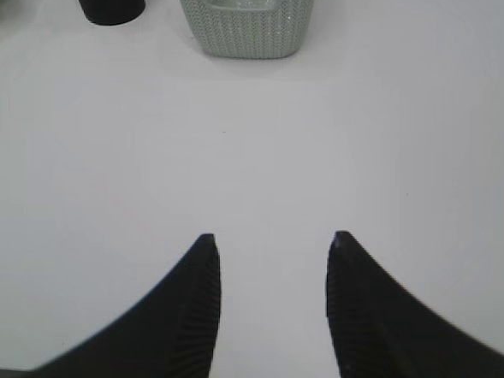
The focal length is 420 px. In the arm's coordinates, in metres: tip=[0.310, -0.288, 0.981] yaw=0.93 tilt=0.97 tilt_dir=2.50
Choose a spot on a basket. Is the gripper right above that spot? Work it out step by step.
Basket: pixel (246, 12)
Where the gripper would land: (268, 347)
Error right in the picture: about -0.021 m
Error up in the picture: about 0.307 m
Picture right, in the arm's axes = (cos(yaw), sin(yaw)) = (cos(0.93), sin(0.93)) = (0.598, 0.802)
Picture up, in the arm's axes = (-sin(yaw), cos(yaw)) = (-0.802, 0.598)
Move = error right * picture right + error up * picture up = -0.021 * (0.598, 0.802) + 0.307 * (-0.802, 0.598) = (-0.259, 0.167) m
Goal = tip + move = (0.310, -0.288) + (-0.259, 0.167) = (0.051, -0.121) m
Distance to move = sqrt((-0.259)^2 + 0.167^2) = 0.308 m
Lined up (within 0.02 m)? 0.308 >= 0.02, so no
